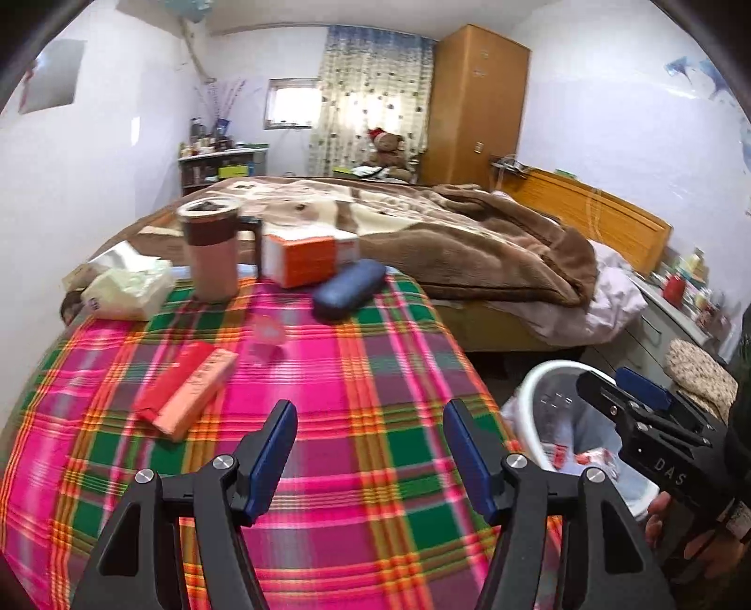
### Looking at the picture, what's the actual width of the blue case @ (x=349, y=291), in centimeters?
6 centimeters

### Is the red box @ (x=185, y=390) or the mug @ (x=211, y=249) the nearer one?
the red box

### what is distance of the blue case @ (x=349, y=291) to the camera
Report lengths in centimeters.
38 centimeters

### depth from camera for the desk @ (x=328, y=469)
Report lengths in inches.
8 inches

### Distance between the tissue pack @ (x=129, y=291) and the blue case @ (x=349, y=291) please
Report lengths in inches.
12 inches

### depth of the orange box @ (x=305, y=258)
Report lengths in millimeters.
391 millimeters

